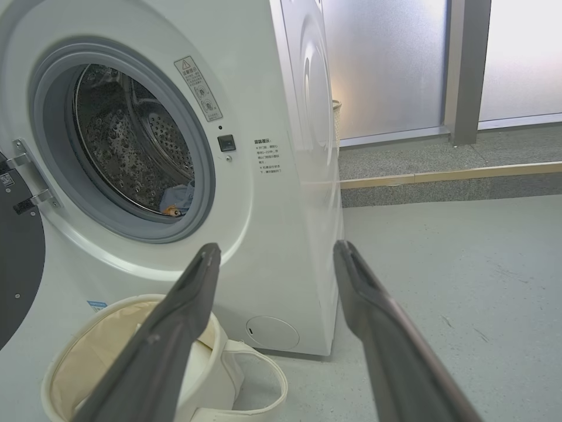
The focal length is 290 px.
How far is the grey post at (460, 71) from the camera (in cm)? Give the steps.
True span ≈ 13.0 cm
Edges: (446, 71), (483, 73)
Span in pixels = √((483 − 446)² + (73 − 71)²) = 37 px
Depth = focal length × true span ÷ span in pixels = 290 × 13.0 ÷ 37 = 101.9 cm
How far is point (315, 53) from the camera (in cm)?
51.2
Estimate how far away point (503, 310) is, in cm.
64.0
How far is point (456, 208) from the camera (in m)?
1.01
